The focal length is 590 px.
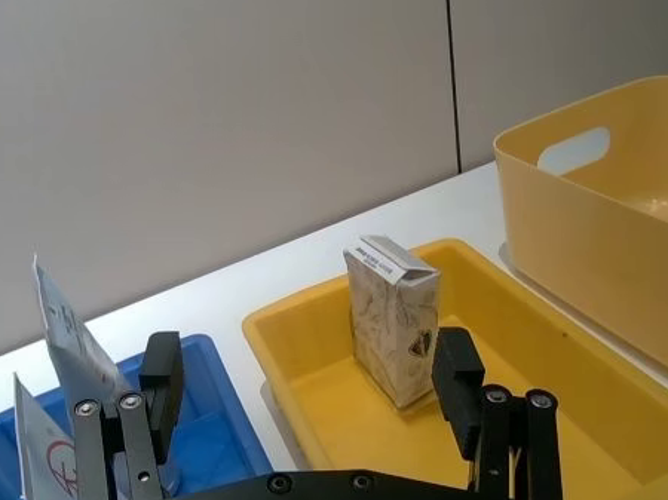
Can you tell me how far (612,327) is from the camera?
45.8cm

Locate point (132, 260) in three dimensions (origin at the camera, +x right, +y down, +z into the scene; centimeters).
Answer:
(-20.1, 1.0, 56.8)

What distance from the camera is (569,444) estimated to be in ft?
1.27

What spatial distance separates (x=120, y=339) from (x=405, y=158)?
0.38m

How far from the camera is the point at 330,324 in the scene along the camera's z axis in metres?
0.46

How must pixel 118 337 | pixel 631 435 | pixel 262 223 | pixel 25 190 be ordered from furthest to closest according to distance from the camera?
pixel 262 223
pixel 118 337
pixel 25 190
pixel 631 435

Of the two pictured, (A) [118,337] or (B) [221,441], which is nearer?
(B) [221,441]

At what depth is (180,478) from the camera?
40.3 cm

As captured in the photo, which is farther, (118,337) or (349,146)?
(349,146)

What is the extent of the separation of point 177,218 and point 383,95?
0.26 meters

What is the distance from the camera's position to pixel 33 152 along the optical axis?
48.2cm

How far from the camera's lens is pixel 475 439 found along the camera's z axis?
157 mm

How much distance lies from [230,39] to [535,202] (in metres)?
0.30

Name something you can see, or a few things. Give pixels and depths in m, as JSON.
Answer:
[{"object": "whitish speckled carton", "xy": [395, 316], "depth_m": 0.385}]

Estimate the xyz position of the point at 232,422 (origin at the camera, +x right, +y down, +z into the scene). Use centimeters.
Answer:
(-6.3, 10.7, 35.4)

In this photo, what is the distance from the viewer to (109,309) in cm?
57.6

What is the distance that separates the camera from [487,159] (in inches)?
30.28

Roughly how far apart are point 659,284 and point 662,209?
232 millimetres
